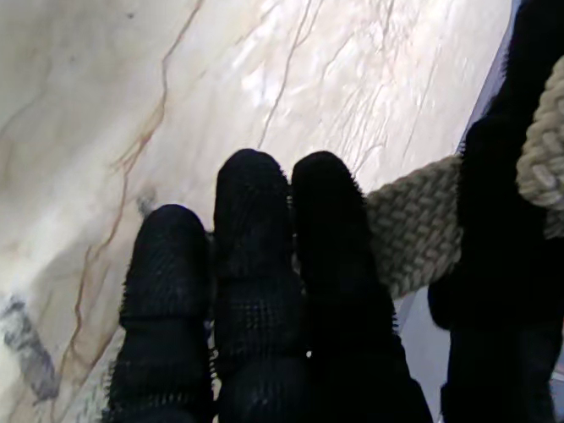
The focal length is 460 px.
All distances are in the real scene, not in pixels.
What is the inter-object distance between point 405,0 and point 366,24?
0.262ft

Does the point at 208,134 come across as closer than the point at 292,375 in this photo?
No

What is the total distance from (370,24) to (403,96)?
104 millimetres

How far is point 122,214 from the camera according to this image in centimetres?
17.7

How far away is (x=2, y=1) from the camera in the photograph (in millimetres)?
130

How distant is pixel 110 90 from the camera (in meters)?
0.16

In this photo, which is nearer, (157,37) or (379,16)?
(157,37)

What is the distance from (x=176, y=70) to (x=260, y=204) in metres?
0.10

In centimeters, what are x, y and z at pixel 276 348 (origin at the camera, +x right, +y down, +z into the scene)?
(-0.1, 2.9, 9.8)

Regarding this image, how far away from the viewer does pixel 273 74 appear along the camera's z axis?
23.4 centimetres

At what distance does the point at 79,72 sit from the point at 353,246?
102 mm

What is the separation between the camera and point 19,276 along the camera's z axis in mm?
151

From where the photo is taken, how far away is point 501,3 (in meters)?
0.73

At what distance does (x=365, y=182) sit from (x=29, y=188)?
0.27 m

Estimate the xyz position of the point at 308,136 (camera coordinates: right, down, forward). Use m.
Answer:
(0.017, -0.045, 0.277)

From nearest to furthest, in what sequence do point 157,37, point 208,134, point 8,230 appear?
1. point 8,230
2. point 157,37
3. point 208,134

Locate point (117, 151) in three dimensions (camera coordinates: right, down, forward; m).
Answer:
(-0.054, -0.021, 0.170)

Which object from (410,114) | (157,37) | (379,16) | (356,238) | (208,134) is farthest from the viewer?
(410,114)

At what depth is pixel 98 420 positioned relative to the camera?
0.617 feet

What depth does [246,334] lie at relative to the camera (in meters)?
0.10

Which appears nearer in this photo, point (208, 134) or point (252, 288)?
point (252, 288)

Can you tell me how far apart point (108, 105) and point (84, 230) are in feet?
0.14

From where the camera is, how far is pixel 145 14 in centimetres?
16.6
